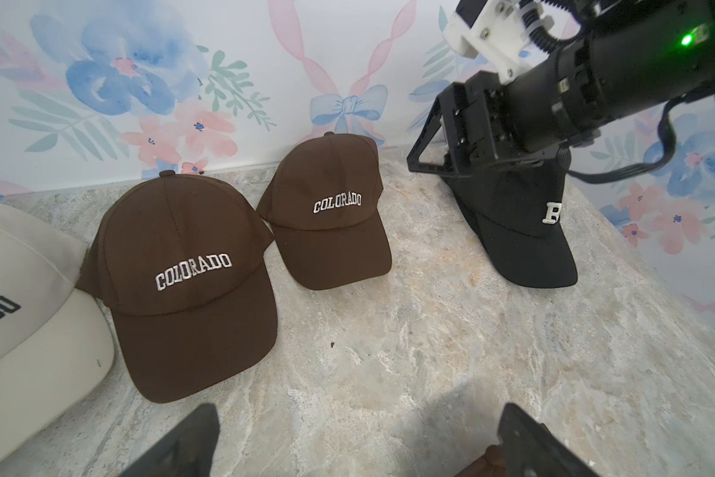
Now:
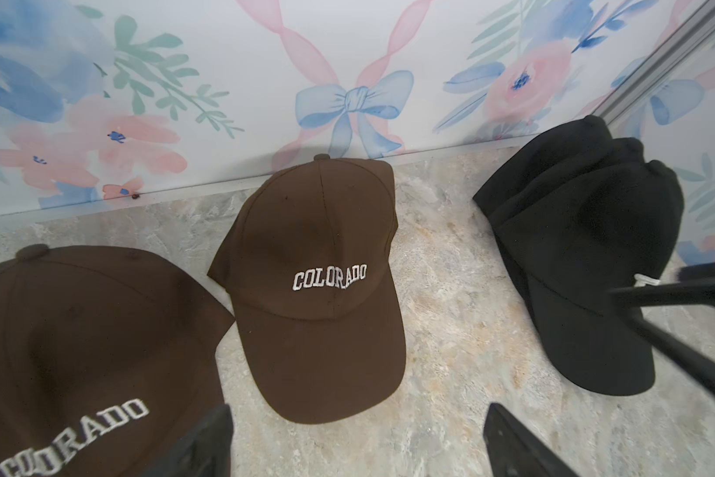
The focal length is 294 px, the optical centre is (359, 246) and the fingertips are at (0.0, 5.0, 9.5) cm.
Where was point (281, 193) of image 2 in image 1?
[305, 149]
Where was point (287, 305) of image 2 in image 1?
[310, 222]
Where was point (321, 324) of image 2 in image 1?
[333, 232]
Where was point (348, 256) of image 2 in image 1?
[350, 186]
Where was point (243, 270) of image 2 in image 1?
[281, 201]
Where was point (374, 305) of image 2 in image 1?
[368, 227]
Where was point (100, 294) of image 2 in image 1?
[208, 191]
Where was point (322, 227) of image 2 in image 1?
[333, 170]
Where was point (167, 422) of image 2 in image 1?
[241, 277]
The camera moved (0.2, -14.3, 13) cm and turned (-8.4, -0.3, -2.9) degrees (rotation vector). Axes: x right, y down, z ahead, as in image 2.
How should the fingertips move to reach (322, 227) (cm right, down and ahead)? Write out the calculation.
Same point in image 1: (333, 170)
Lens distortion: small
Without the rotation = (333, 170) rotated by (8.4, 0.3, 2.9) degrees = (338, 121)
Shift in y = 121 - 227 = -106 px
Pixels from centre = 121 - 246 = -125 px
Depth = (focal length * move down - pixels from centre * move ahead) / shift = (294 * (-14.3) - (-125) * 13) / (-106) = (-4204.2 - (-1625)) / (-106) = -2579.2 / (-106) = 24.3 cm
Right of the camera = (x - centre x) * depth / focal length = (322 - 359) * 24.3 / 294 = -3.1 cm
Down from the camera = (y - centre y) * depth / focal length = (227 - 246) * 24.3 / 294 = -1.6 cm
Offset = (right, down, depth) - fingertips = (-3.1, -1.6, 24.3) - (0.0, 5.0, 9.5) = (-3.1, -6.6, 14.8) cm
Between the fingers? no
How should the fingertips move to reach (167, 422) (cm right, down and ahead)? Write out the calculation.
Same point in image 1: (241, 277)
Lens distortion: small
Without the rotation = (241, 277) rotated by (8.4, 0.3, 2.9) degrees = (243, 228)
Shift in y = 228 - 422 = -194 px
Pixels from centre = 228 - 246 = -18 px
Depth = (focal length * move down - pixels from centre * move ahead) / shift = (294 * (-14.3) - (-18) * 13) / (-194) = (-4204.2 - (-234)) / (-194) = -3970.2 / (-194) = 20.5 cm
Right of the camera ~ -13.4 cm
Down from the camera ~ 11.5 cm
Offset = (right, down, depth) - fingertips = (-13.4, 11.5, 20.5) - (0.0, 5.0, 9.5) = (-13.4, 6.5, 11.0) cm
Between the fingers? no
